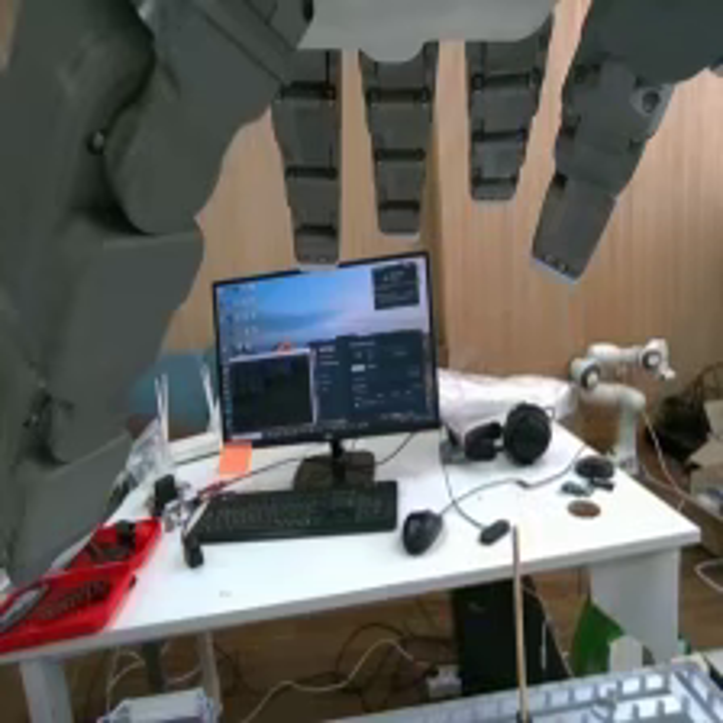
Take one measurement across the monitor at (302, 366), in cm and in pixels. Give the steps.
Real size ≈ 53.5 cm
Edge pixels: (221, 372), (434, 358)
Apparent size = √((434 - 221)² + (372 - 358)²) = 213 px
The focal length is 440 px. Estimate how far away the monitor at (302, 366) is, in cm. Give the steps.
Depth = focal length · real size / apparent size = 440 · 53.5 / 213 = 110.5 cm
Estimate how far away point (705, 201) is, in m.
2.79
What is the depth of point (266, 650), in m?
1.79
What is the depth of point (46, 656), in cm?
72.1
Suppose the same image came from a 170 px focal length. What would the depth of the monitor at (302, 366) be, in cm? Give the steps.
Depth = focal length · real size / apparent size = 170 · 53.5 / 213 = 42.7 cm
